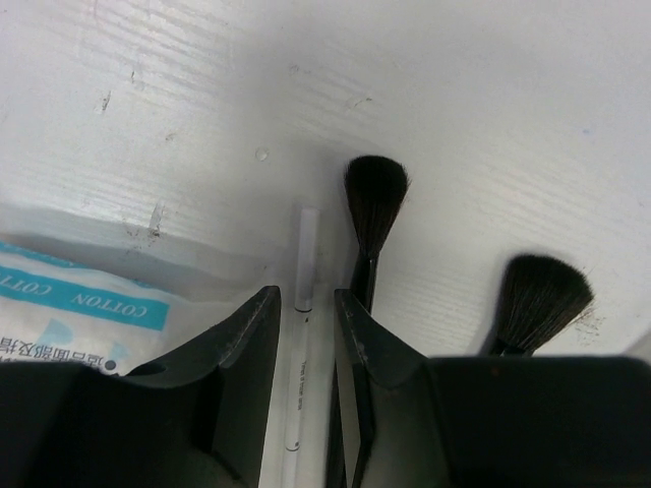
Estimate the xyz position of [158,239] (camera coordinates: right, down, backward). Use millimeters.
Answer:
(-57, -4, -138)

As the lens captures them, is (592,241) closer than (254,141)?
No

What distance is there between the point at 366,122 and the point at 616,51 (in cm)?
9.1

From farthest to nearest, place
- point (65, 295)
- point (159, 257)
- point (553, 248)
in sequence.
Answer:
point (553, 248)
point (159, 257)
point (65, 295)

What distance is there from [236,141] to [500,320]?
13.0 cm

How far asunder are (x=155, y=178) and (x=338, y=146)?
62 millimetres

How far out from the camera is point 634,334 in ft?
0.613

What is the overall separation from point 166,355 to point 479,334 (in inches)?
5.40

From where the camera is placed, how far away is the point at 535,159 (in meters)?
0.146

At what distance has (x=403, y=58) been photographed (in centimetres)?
12.7

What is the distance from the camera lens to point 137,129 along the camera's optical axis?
12.5 centimetres

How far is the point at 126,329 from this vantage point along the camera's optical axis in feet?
0.393

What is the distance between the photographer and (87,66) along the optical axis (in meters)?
0.116

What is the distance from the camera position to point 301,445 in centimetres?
18.4

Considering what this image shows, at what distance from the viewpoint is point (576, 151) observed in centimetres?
14.7

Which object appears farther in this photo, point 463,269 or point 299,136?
point 463,269

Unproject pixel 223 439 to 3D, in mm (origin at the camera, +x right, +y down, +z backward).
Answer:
(-17, 33, -69)

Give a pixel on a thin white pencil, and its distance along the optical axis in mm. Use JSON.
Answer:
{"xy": [305, 266], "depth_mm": 150}
